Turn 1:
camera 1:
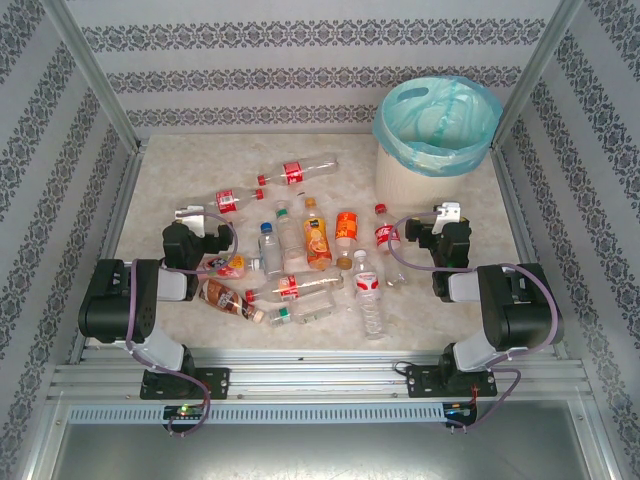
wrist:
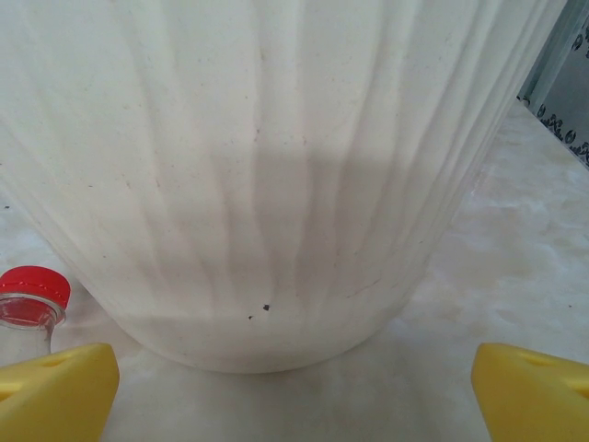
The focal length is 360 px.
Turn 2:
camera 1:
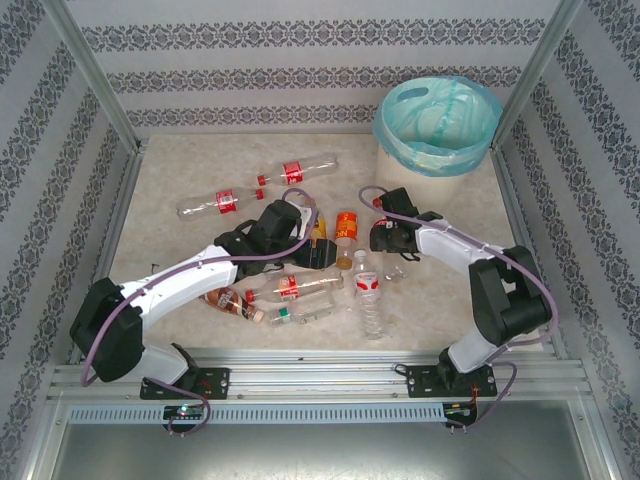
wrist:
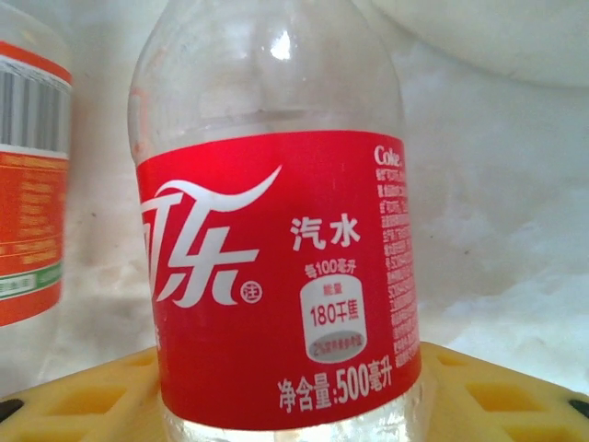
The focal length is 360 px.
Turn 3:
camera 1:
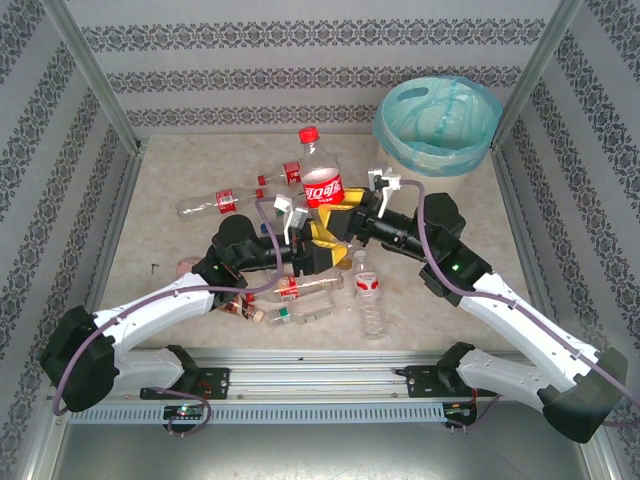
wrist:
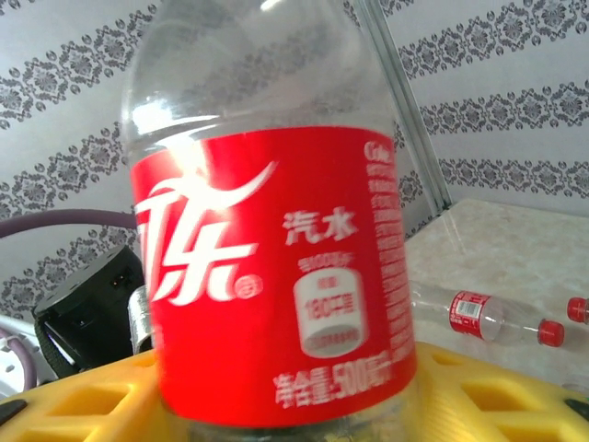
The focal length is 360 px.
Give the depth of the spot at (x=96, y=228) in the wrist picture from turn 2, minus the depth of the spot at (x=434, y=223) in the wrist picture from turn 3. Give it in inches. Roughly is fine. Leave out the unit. -27
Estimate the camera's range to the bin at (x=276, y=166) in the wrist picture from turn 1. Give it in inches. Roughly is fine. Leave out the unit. 3
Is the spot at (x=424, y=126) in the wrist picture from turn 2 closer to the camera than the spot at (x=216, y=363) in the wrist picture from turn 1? Yes
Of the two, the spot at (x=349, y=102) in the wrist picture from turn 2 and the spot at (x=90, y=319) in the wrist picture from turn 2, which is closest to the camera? spot at (x=349, y=102) in the wrist picture from turn 2
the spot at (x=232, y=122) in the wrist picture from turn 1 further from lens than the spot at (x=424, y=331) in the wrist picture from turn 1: No
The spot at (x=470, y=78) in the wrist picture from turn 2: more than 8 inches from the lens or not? No
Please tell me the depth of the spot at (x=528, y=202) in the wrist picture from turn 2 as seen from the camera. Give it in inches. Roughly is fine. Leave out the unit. 5
